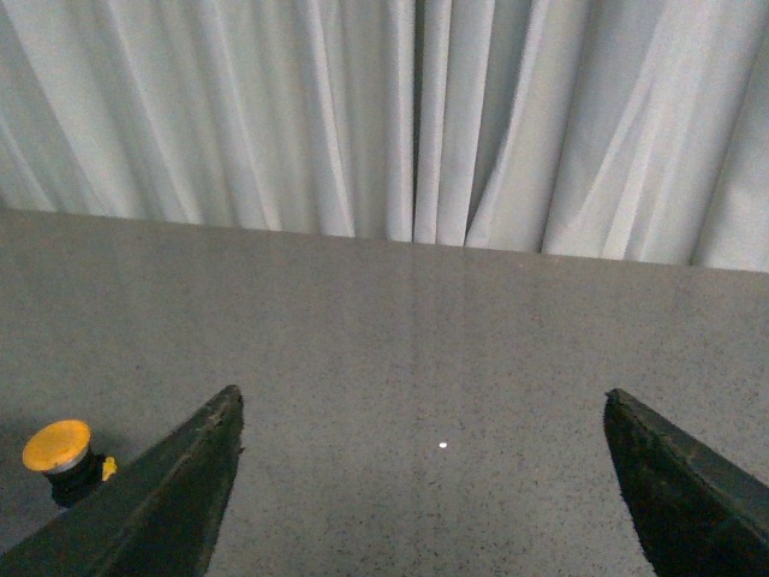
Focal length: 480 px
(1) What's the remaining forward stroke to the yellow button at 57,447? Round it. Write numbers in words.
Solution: Thirteen centimetres
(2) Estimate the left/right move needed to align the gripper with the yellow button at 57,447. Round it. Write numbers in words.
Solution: Twenty-one centimetres to the left
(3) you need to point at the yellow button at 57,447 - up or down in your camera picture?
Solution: Down
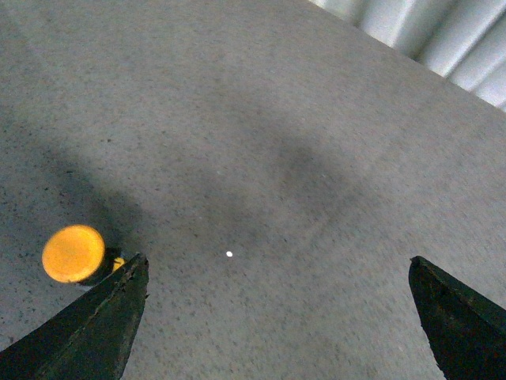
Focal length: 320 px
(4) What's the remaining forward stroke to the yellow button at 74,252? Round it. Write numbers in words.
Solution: Eight centimetres
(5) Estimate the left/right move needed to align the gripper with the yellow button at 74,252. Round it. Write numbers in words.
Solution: Thirteen centimetres to the left
